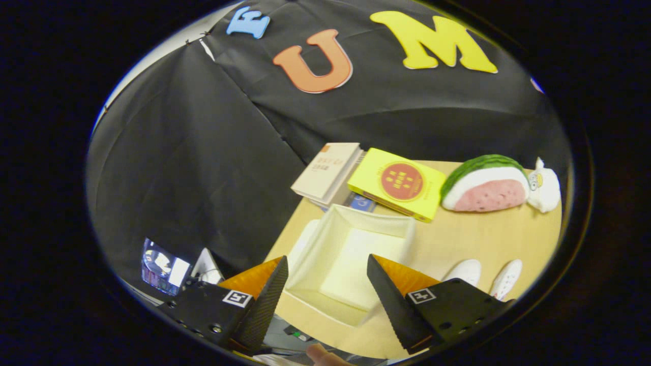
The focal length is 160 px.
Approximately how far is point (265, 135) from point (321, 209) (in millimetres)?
574

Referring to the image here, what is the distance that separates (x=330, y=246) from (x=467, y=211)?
0.40m

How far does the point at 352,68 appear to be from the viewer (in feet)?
1.33

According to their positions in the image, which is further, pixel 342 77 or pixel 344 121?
pixel 344 121

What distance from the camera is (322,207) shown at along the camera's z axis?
20.84 inches

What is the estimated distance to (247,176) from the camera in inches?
32.54

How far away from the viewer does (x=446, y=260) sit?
0.925ft

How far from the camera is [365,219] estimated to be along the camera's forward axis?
354 mm

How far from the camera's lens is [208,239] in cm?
73.7

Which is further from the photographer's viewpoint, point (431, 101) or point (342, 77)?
point (342, 77)

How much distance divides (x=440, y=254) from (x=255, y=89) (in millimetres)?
1064

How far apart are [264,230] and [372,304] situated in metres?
0.86

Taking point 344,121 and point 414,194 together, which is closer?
point 414,194

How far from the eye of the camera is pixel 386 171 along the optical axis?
0.45 m

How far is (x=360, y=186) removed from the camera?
44.6 cm

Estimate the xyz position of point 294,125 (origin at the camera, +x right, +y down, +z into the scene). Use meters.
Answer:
(-0.180, -0.355, 0.752)

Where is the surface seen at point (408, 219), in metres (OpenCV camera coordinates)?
(0.147, 0.069, 0.277)
